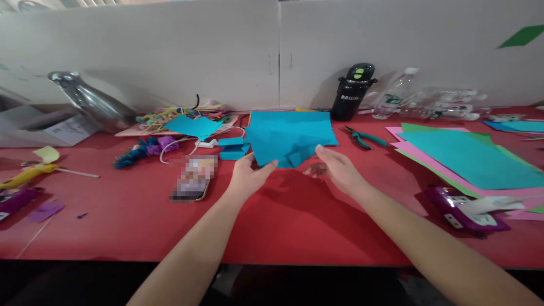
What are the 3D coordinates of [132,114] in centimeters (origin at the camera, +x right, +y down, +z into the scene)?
(-57.5, -20.9, 60.5)

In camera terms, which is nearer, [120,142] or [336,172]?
[336,172]

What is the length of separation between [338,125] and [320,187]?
0.331 m

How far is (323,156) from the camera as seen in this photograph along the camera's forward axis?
268mm

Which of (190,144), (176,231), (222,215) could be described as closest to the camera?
(222,215)

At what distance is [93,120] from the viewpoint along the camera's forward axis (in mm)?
516

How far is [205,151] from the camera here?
1.474 feet

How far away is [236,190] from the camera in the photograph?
26.4cm

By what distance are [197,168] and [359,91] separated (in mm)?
570

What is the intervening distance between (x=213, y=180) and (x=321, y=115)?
503 millimetres

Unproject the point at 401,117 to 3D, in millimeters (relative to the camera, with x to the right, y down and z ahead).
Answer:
(497, -182, 570)

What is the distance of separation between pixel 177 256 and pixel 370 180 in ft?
1.358

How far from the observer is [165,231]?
0.291m

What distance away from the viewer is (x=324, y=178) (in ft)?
1.202

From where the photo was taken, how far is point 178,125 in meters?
0.498

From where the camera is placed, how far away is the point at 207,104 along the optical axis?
603mm

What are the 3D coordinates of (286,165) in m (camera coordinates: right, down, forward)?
(0.032, 0.036, 0.332)

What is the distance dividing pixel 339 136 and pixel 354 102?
16.6cm

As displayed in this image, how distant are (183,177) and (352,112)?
606 millimetres

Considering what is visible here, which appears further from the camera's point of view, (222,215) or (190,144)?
(190,144)

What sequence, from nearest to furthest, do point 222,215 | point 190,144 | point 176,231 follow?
point 222,215
point 176,231
point 190,144

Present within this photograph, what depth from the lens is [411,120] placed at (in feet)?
1.826
